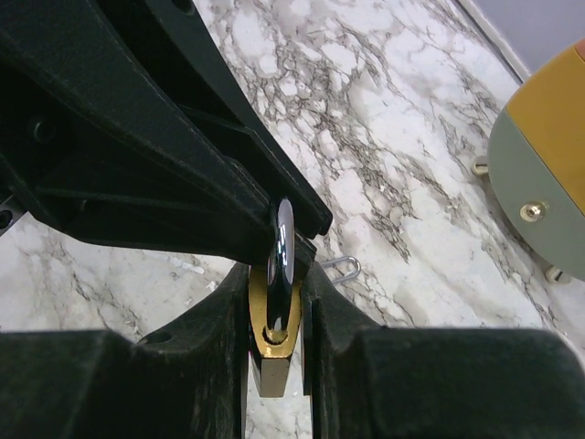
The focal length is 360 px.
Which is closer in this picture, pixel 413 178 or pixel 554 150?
pixel 554 150

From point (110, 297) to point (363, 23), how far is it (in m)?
0.492

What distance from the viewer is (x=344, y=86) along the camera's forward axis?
0.473m

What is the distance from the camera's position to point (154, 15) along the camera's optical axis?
0.254ft

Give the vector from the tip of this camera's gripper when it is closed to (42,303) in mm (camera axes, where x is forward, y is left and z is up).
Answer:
(167, 217, -55)

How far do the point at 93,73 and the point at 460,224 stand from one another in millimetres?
430

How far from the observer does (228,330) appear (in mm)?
77

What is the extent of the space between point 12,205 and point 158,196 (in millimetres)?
44

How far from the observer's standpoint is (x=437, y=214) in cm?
42.6

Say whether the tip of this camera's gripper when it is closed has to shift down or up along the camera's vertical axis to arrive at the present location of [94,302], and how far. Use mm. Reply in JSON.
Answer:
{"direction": "down", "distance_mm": 55}

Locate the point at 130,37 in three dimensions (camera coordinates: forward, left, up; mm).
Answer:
(78, 36, 40)

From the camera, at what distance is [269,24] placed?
489 millimetres

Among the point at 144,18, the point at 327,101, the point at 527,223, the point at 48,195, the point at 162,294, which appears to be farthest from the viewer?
the point at 327,101

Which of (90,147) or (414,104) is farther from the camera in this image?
(414,104)

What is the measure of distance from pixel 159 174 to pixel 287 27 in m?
0.473

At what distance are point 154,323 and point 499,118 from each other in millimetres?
408

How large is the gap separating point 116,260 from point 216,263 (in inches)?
3.68

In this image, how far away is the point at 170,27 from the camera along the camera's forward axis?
3.18 inches

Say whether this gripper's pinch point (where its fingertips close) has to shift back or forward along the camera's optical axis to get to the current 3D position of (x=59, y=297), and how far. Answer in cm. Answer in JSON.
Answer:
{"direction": "forward", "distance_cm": 17.1}

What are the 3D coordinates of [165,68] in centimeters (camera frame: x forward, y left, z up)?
(8.4, 3.0, 3.6)

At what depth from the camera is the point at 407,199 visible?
1.396 feet

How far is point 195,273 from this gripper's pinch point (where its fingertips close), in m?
0.222

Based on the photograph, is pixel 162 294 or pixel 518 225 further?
pixel 518 225

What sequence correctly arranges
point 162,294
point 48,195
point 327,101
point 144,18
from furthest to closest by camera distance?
point 327,101 > point 162,294 > point 48,195 > point 144,18

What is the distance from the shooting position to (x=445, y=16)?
56.8 cm

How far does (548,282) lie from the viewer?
42.0cm

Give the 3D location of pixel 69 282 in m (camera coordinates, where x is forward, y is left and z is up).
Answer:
(0.326, 0.205, -0.056)
